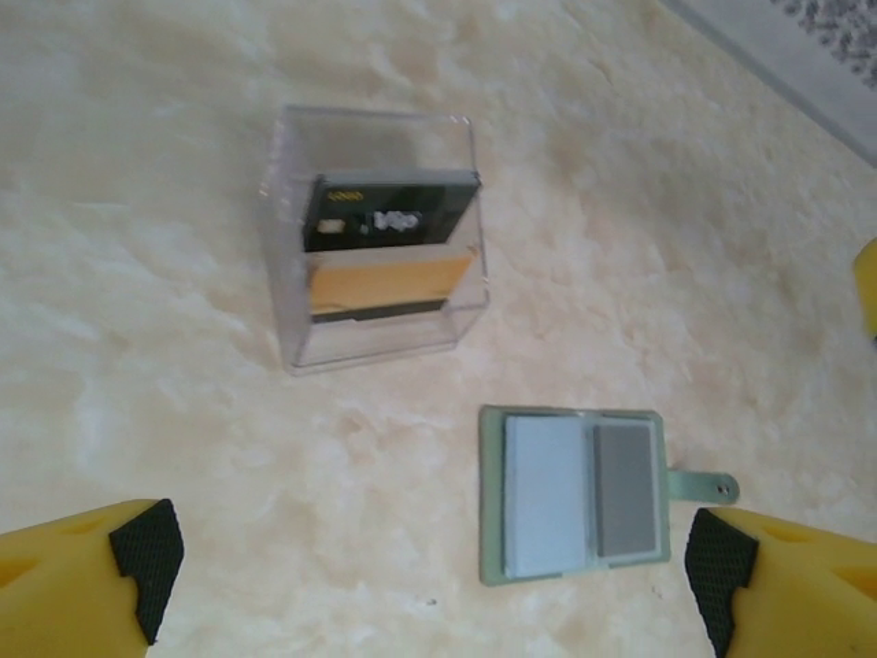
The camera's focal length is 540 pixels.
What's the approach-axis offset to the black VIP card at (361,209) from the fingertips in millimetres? 189 millimeters.
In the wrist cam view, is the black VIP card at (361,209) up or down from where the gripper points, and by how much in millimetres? Up by 12 millimeters.
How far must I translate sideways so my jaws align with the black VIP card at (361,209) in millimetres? Left by 35 millimeters.
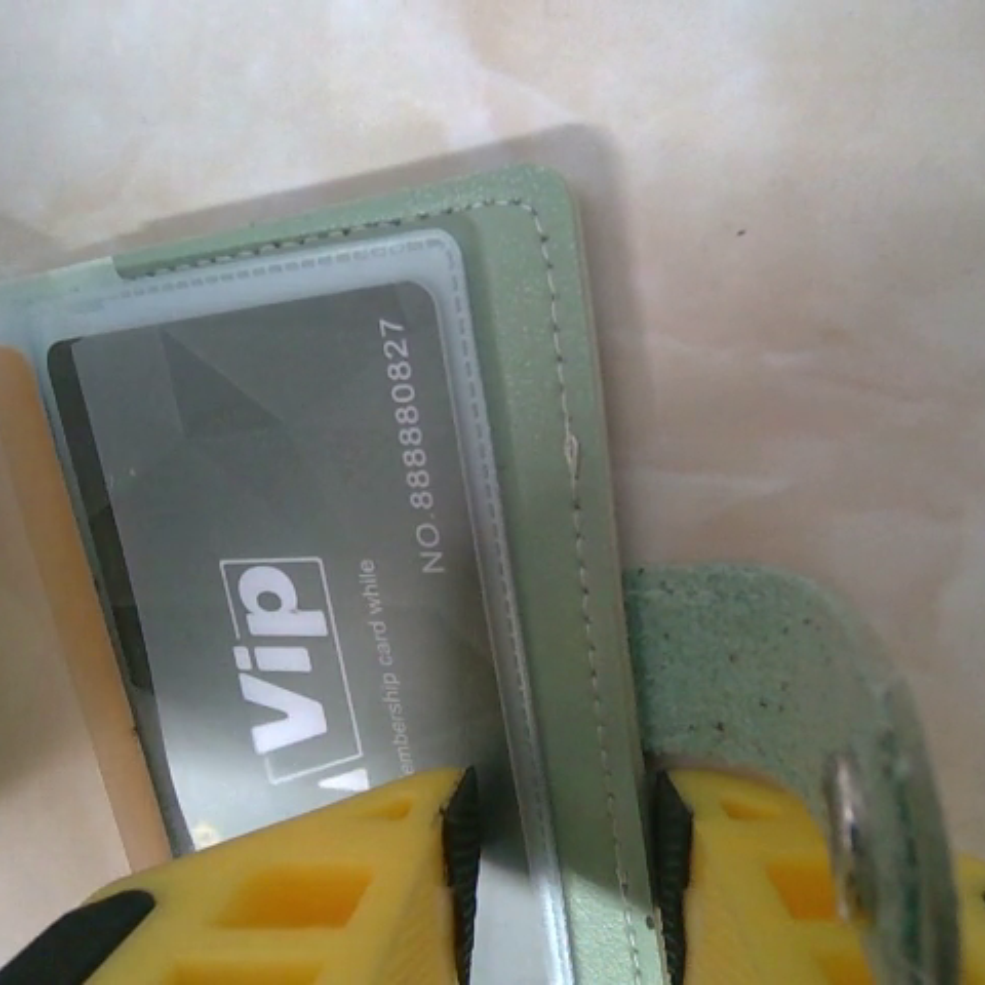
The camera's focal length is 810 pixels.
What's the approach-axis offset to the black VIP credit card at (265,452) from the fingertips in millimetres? 14 millimeters.
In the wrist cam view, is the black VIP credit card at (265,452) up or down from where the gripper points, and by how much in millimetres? Up by 39 millimeters.
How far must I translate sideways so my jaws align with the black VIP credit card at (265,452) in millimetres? Left by 34 millimeters.
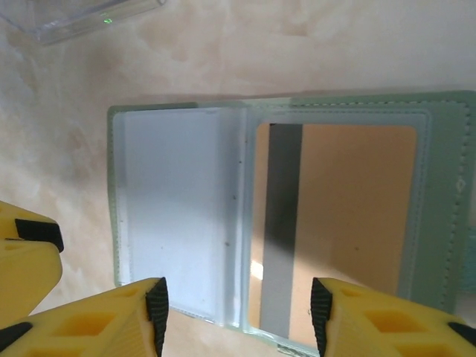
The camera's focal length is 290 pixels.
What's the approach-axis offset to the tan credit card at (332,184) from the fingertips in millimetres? 25 millimeters.
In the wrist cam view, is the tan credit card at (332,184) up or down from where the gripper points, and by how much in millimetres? Up by 26 millimeters.
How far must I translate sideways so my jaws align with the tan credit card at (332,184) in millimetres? Right by 33 millimeters.
